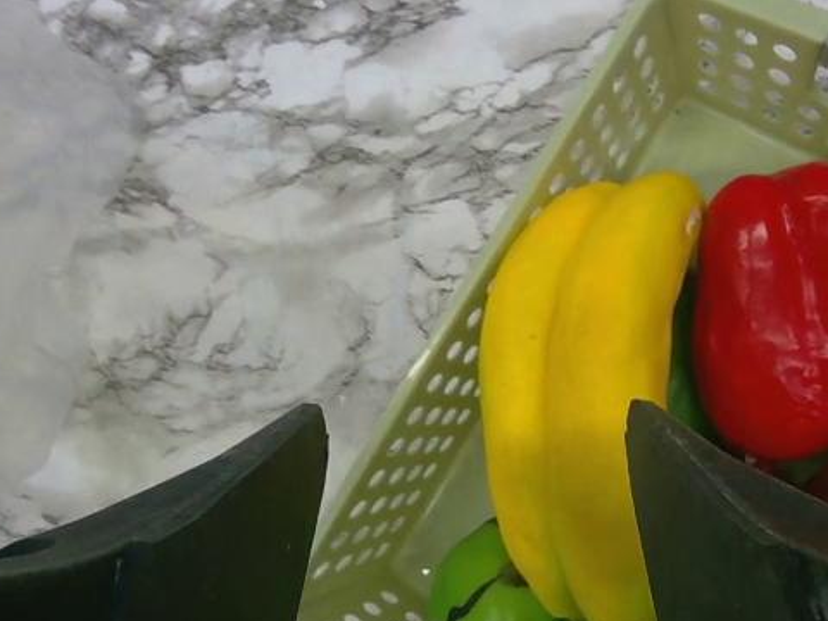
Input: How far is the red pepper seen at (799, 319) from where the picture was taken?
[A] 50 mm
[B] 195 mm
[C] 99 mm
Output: [B]
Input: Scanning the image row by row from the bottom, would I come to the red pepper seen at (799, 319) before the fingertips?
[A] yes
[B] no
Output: [B]
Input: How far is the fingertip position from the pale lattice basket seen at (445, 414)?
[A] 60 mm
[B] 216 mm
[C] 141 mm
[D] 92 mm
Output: [C]
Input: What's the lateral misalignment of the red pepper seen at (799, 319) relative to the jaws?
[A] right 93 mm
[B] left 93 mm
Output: [A]
